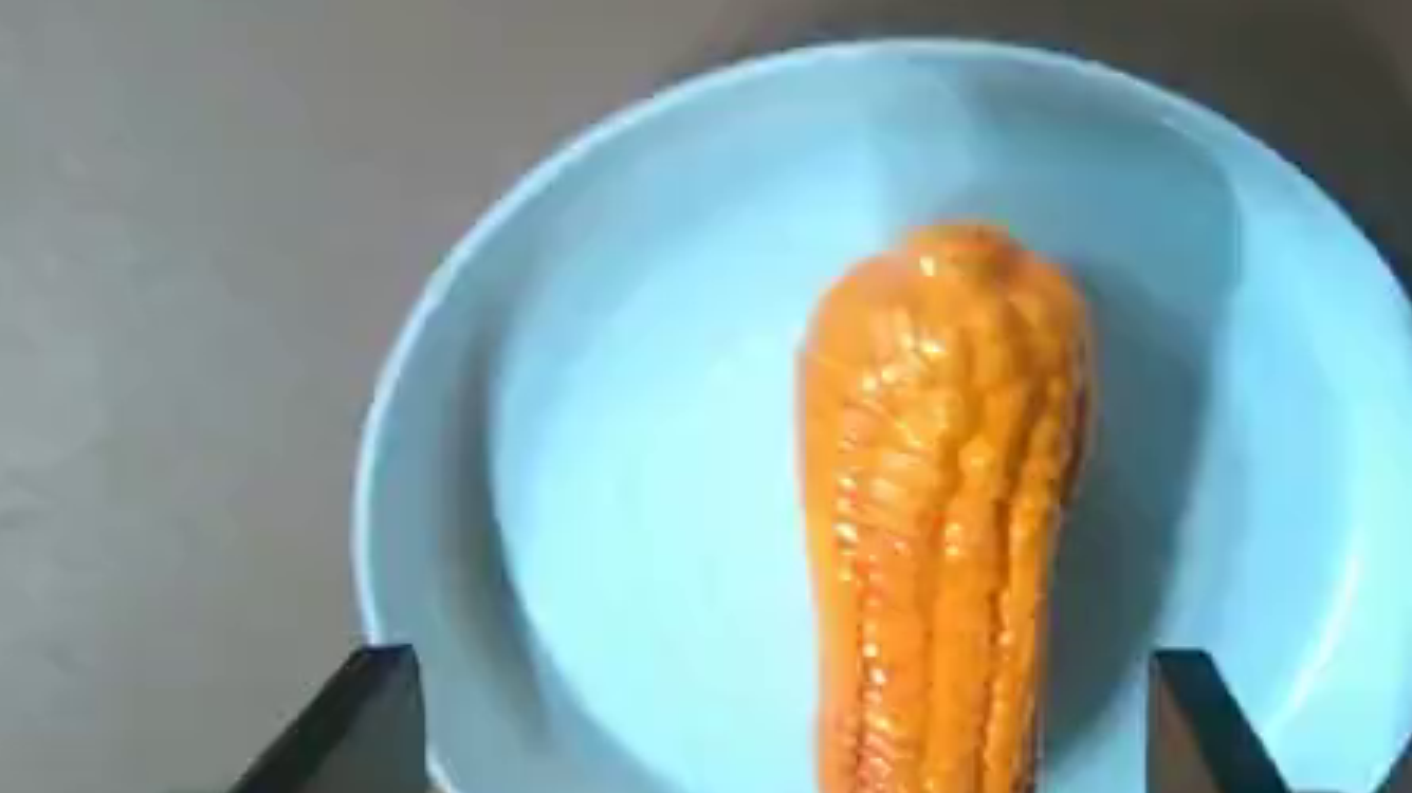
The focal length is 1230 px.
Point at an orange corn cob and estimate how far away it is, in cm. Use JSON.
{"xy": [943, 366], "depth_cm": 16.1}
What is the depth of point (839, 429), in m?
0.168
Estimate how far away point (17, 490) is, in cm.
22.1
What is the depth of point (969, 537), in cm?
17.0
